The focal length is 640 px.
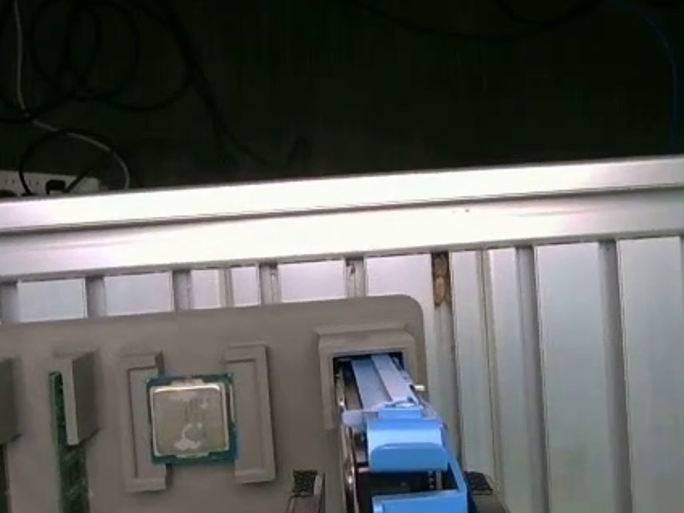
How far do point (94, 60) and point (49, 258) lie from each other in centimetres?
94.5

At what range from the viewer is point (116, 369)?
0.280 meters

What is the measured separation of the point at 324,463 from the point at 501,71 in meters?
0.980

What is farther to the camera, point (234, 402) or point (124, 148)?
point (124, 148)

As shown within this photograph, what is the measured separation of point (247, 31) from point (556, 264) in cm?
95.0

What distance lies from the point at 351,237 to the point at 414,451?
0.534ft

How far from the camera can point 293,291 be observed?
0.964 feet

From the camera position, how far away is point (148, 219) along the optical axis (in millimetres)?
293

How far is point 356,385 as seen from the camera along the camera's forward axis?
0.210 m

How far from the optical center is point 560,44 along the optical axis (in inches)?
44.14

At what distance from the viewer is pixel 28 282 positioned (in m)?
0.293

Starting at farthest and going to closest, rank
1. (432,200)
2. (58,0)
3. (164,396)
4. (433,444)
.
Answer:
(58,0) > (432,200) > (164,396) > (433,444)

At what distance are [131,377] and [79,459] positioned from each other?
42 mm

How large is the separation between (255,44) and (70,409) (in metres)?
0.960

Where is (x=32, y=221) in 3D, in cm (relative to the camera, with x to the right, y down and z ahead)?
(-14.1, -1.6, 29.2)

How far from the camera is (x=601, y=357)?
297mm

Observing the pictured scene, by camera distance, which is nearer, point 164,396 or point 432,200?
point 164,396

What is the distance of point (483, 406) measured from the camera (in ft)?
0.976

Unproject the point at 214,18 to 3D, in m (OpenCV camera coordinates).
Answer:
(-0.223, -0.418, 1.117)

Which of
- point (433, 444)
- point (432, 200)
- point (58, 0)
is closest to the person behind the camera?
point (433, 444)

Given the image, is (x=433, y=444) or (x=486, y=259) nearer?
(x=433, y=444)

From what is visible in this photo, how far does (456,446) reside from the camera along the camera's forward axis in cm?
30.0

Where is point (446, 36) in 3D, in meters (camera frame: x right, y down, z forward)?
(0.186, -0.391, 1.120)
